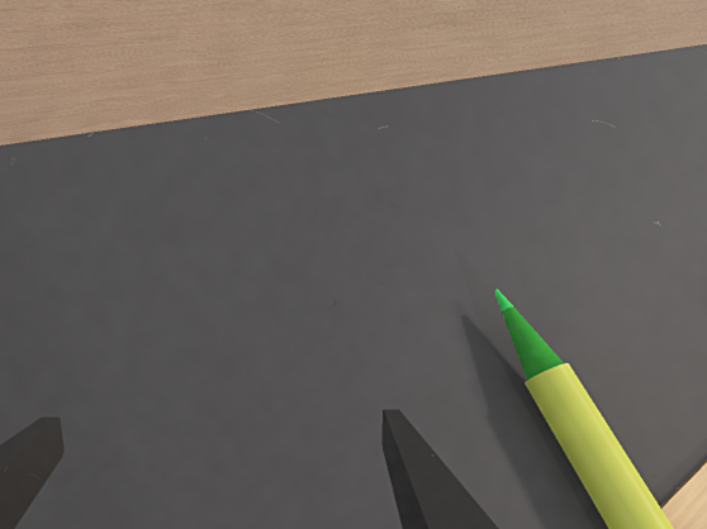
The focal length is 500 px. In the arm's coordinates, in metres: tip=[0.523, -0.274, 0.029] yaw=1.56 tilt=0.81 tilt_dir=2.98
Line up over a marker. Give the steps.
Marker: pixel (592, 448)
Where the gripper would land, going straight down: (218, 487)
Offset right in the image ~ 0.133 m
Offset up in the image ~ 0.010 m
Image right, in the arm's axes = (cos(yaw), sin(yaw)) = (cos(1.56), sin(1.56)) = (0.011, 1.000)
Image up, in the arm's axes = (-sin(yaw), cos(yaw)) = (-1.000, 0.011)
Move = offset right * image right + offset up * image up = 0.133 * (0.011, 1.000) + 0.010 * (-1.000, 0.011) = (-0.009, 0.133) m
Target = tip + move = (0.523, -0.274) + (-0.009, 0.133) = (0.514, -0.141) m
Length of the move = sqrt((-0.009)**2 + 0.133**2) = 0.133 m
Lined up already (within 0.02 m)? 0.133 >= 0.02, so no
